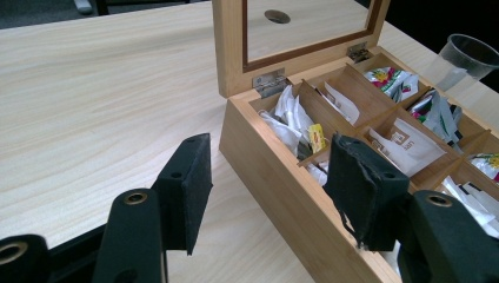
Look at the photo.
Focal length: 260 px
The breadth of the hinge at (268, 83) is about 19 millimeters.
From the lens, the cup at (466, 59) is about 310 millimeters away.
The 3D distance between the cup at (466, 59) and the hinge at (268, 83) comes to 264 millimeters.
